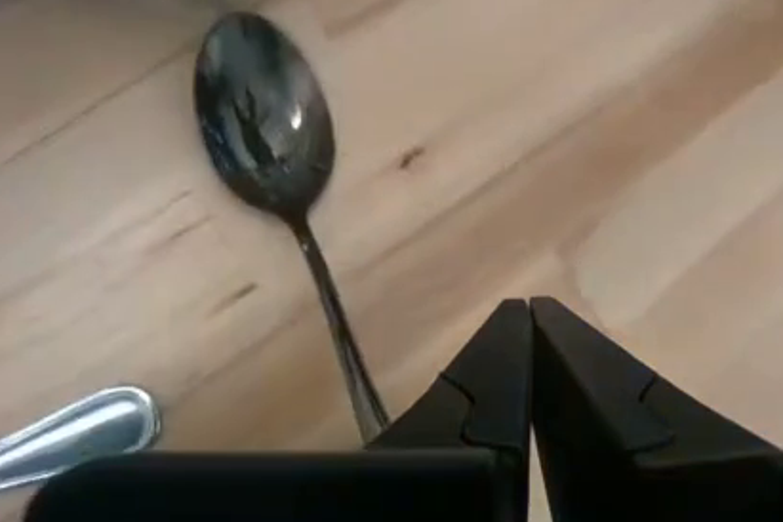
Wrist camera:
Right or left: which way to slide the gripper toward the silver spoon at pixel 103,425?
left
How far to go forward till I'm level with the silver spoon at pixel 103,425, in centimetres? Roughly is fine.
approximately 5 centimetres
